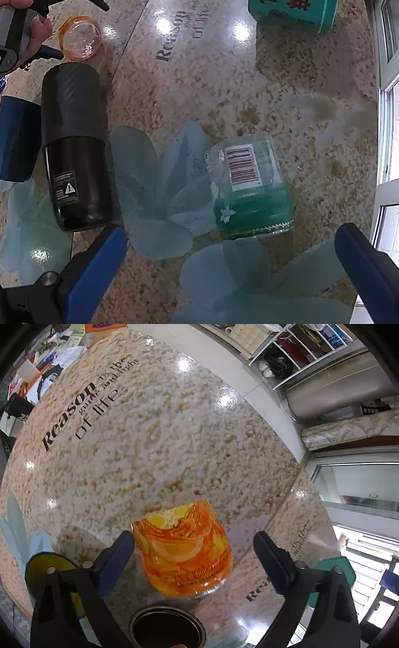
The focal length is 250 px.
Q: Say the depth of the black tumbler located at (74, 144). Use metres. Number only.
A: 0.221
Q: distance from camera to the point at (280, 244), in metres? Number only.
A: 0.217
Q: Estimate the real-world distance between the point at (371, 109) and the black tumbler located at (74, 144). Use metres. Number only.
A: 0.307
